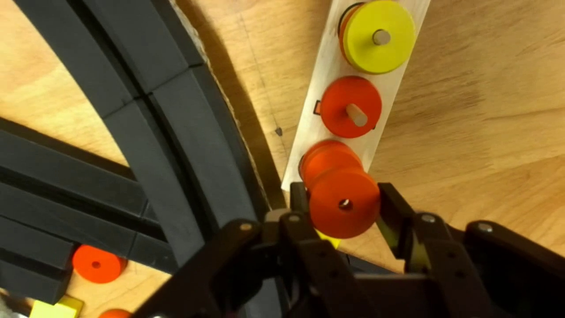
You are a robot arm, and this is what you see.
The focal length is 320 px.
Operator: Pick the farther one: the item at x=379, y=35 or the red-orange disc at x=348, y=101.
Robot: the red-orange disc
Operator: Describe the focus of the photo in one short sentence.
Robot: The photo is slightly soft, but the main objects are clear.
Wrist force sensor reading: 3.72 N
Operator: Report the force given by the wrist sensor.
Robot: 3.72 N
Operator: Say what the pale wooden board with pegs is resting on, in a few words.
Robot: a wooden surface
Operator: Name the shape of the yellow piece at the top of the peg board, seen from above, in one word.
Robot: Round
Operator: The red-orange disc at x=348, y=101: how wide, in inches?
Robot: 1.4 inches
